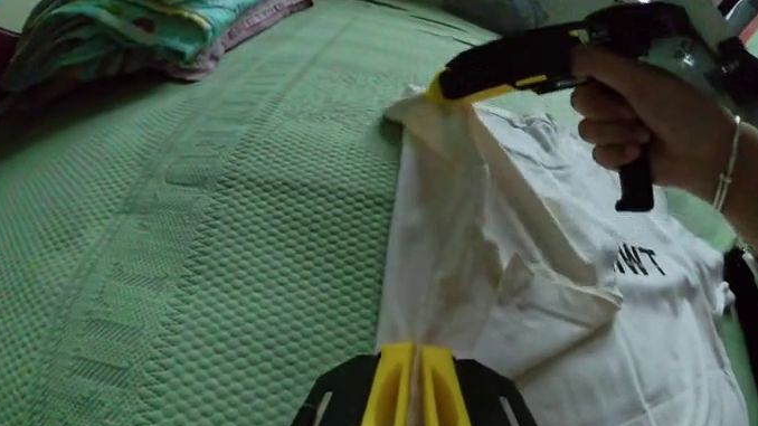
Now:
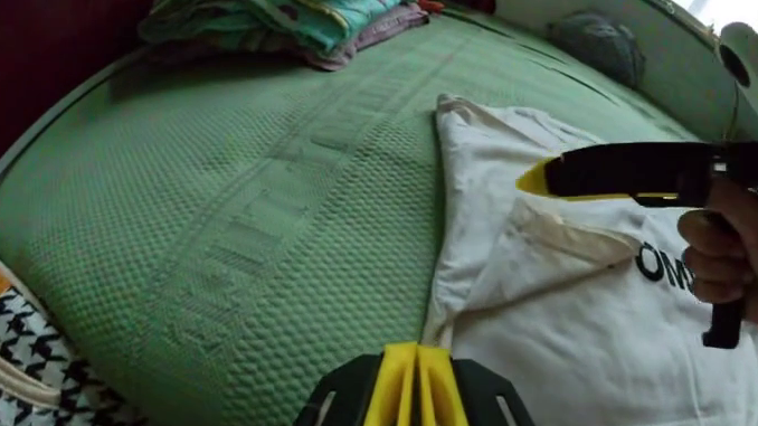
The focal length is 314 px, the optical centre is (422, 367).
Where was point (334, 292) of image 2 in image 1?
[213, 386]
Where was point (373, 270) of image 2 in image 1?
[252, 344]
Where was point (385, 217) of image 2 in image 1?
[257, 267]
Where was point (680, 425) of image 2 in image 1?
out of view
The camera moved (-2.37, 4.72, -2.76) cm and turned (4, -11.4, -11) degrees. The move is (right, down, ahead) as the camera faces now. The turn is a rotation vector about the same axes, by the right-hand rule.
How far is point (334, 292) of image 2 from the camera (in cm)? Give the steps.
In image 1: (213, 386)
Lens distortion: too large to triangulate
Depth ≈ 18.1 cm
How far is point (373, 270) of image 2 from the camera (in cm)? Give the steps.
In image 1: (252, 344)
Lens distortion: too large to triangulate
Depth ≈ 19.3 cm
